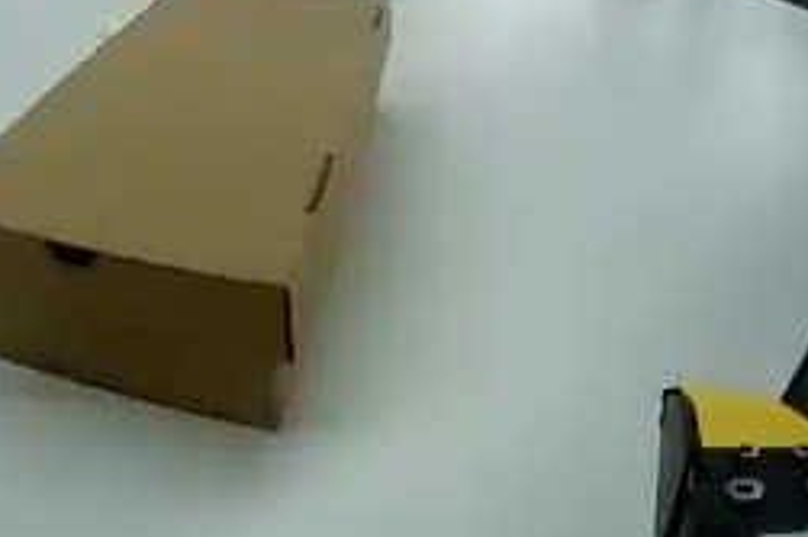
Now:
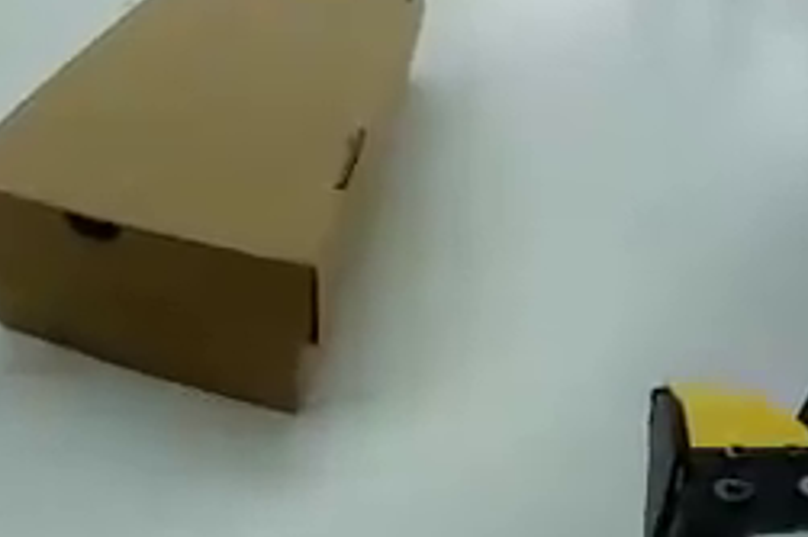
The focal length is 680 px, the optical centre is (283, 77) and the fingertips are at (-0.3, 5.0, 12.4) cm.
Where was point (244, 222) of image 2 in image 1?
[218, 246]
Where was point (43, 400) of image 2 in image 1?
[27, 423]
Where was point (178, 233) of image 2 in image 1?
[154, 258]
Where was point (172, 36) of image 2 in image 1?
[144, 68]
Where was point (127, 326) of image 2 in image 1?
[107, 350]
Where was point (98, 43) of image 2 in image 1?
[73, 75]
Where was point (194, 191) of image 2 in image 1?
[169, 217]
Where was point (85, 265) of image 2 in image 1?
[65, 292]
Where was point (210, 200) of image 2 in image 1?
[184, 226]
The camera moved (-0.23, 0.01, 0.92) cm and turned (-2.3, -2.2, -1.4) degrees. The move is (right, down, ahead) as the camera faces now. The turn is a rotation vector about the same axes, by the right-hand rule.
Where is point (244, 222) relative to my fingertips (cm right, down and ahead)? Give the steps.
Same point in image 1: (218, 246)
Lens distortion: small
With the camera's turn undone = (218, 246) rotated by (2.3, 2.2, 1.4) degrees = (241, 216)
Parallax in y = 216 - 222 = -6 px, too small to triangulate
Depth ≈ 22.4 cm
Right of the camera = (x - centre x) * depth / focal length = (244 - 283) * 22.4 / 680 = -1.3 cm
Down from the camera = (y - centre y) * depth / focal length = (222 - 77) * 22.4 / 680 = 4.8 cm
Offset = (right, down, depth) - fingertips = (-1.3, 4.8, 22.4) - (-0.3, 5.0, 12.4) = (-1.0, -0.2, 10.0) cm
Would closing now pinch that exact spot? no
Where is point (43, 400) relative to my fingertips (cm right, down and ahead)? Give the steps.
Same point in image 1: (27, 423)
Lens distortion: too large to triangulate
Depth ≈ 25.4 cm
Right of the camera ≈ -10.3 cm
Down from the camera ≈ 13.8 cm
Offset = (right, down, depth) - fingertips = (-10.3, 13.8, 25.4) - (-0.3, 5.0, 12.4) = (-10.0, 8.8, 13.0) cm
Would closing now pinch that exact spot? no
